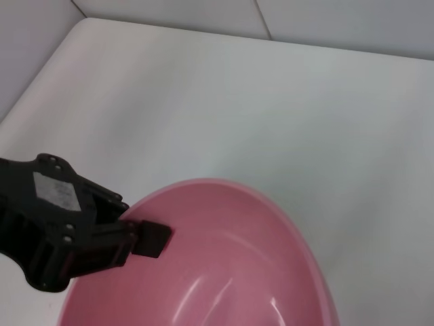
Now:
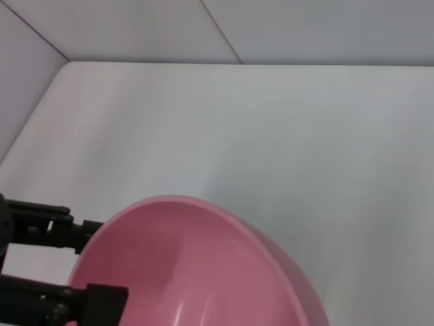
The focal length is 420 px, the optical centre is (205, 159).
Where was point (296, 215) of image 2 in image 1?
[315, 202]
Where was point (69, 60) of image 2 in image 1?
[86, 15]
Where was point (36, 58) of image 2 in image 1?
[52, 10]
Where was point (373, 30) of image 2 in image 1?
[420, 20]
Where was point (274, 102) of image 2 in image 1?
[303, 84]
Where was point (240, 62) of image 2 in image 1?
[270, 37]
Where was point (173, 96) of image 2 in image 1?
[196, 66]
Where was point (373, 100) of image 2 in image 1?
[408, 93]
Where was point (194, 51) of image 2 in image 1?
[223, 21]
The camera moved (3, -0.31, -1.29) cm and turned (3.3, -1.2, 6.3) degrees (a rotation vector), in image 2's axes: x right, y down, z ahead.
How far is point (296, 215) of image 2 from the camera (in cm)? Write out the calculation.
Same point in image 1: (315, 202)
Lens distortion: small
Corrected for the turn = (315, 202) rotated by (-3.3, 1.2, -6.3) degrees = (331, 214)
Disparity in x = 331 − 296 = 35 px
Pixels from centre = 331 − 205 = 126 px
Depth = (focal length × move right − pixels from centre × move ahead) / disparity = (420 × 3 − 126 × (-1.29)) / 35 = (1260 − (-162.54)) / 35 = 1422.54 / 35 = 40.6 cm
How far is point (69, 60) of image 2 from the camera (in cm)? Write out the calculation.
Same point in image 1: (86, 15)
Lens distortion: small
Corrected for the turn = (86, 15) rotated by (-3.3, 1.2, -6.3) degrees = (84, 55)
Disparity in x = 84 − 69 = 15 px
Pixels from centre = 84 − 205 = -121 px
Depth = (focal length × move right − pixels from centre × move ahead) / disparity = (420 × 3 − (-121) × (-1.29)) / 15 = (1260 − 156.09) / 15 = 1103.91 / 15 = 73.6 cm
